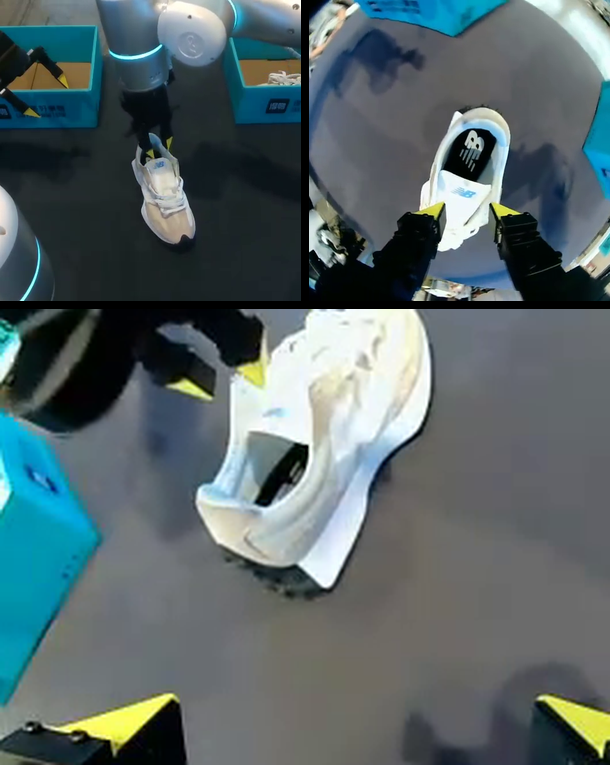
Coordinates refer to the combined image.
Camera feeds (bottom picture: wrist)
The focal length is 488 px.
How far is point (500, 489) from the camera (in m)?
0.36
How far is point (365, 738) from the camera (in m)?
0.33
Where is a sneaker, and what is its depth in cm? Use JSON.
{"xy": [319, 429], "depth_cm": 33.0}
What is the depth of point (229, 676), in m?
0.39
